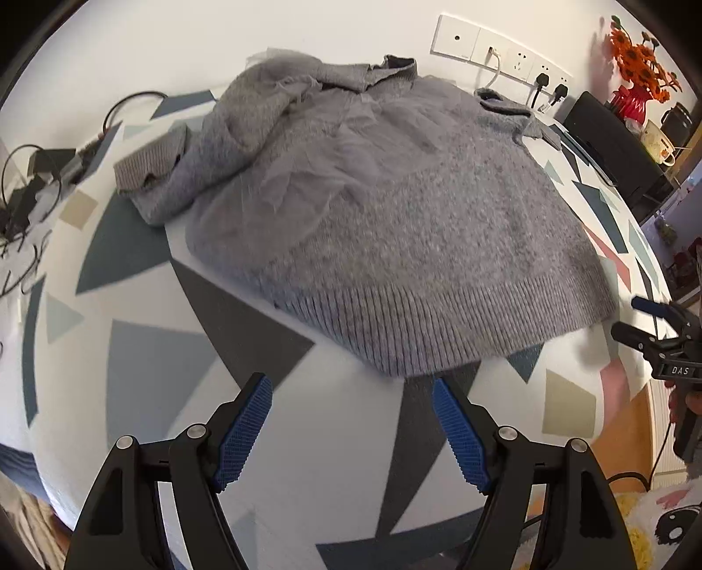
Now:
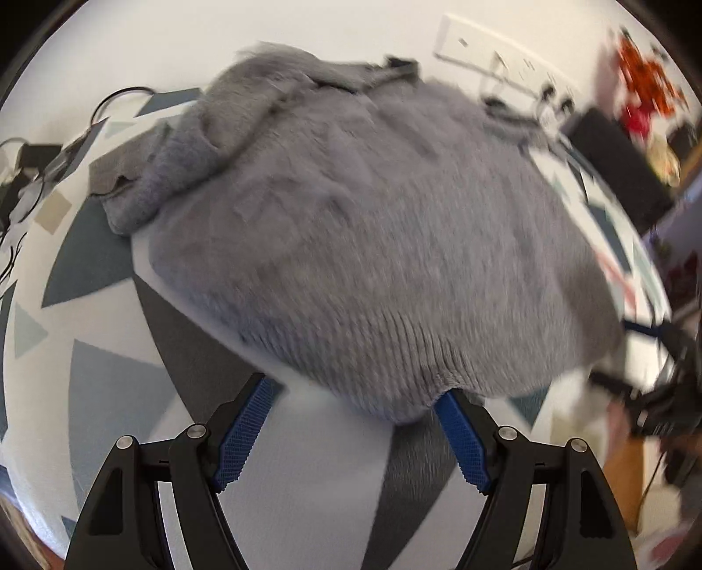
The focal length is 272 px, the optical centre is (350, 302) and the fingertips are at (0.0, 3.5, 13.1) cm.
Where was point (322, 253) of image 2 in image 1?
[342, 234]
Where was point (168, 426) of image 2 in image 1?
[207, 388]
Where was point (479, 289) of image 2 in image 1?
[475, 262]
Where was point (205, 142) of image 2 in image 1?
[232, 142]
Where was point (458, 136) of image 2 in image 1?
[454, 130]
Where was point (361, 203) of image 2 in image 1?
[370, 192]
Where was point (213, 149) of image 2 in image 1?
[239, 148]
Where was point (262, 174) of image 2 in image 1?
[283, 169]
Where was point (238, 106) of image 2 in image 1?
[256, 109]
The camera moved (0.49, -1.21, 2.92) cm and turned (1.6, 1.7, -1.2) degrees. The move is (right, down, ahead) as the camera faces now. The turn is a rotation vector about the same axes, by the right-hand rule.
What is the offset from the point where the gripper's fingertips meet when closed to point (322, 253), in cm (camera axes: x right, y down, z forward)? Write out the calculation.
Same point in image 1: (342, 234)
Lens distortion: too large to triangulate
Depth ≈ 13.8 cm
Right of the camera = (x - centre x) * depth / focal length = (322 - 350) * 13.8 / 272 = -1.4 cm
Down from the camera = (y - centre y) * depth / focal length = (253 - 302) * 13.8 / 272 = -2.5 cm
Offset = (right, down, depth) - fingertips = (-1.4, -2.5, 13.8) - (0.0, 3.5, 13.1) = (-1.4, -6.0, 0.7) cm
Between the fingers? no
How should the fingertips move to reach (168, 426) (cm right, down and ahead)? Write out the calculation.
Same point in image 1: (207, 388)
Lens distortion: too large to triangulate
Depth ≈ 9.9 cm
Right of the camera ≈ -8.8 cm
Down from the camera ≈ 6.0 cm
Offset = (right, down, depth) - fingertips = (-8.8, 6.0, 9.9) - (0.0, 3.5, 13.1) = (-8.8, 2.5, -3.2) cm
Between the fingers? no
